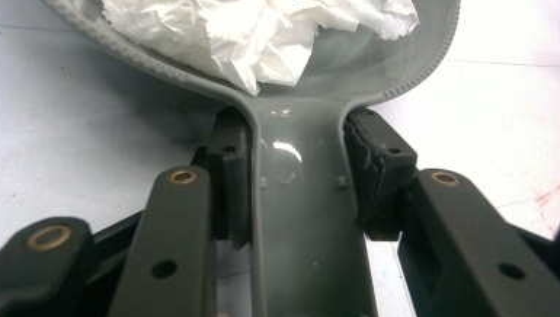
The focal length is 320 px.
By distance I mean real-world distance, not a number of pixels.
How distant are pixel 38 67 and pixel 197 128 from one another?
0.054 m

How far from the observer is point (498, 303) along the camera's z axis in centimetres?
4.8

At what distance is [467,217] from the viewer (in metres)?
0.066

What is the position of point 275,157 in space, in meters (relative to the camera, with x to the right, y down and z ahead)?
(-0.001, 0.000, 0.094)

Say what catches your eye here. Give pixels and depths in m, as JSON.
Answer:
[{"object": "dustpan", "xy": [309, 226], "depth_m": 0.087}]

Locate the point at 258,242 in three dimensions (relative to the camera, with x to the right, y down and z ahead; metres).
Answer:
(-0.006, 0.022, 0.083)

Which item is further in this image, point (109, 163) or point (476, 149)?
point (476, 149)

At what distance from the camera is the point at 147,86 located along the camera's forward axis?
0.114 m

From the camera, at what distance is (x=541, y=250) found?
69 mm

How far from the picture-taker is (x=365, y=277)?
0.268 ft

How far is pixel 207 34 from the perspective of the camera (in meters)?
0.093

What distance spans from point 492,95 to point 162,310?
0.223 meters

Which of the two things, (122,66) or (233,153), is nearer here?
(233,153)

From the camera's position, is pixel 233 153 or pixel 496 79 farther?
pixel 496 79

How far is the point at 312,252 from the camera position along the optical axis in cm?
8.4

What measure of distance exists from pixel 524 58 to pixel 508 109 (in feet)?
0.197

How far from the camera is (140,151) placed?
105 millimetres

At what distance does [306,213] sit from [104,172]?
0.064 metres
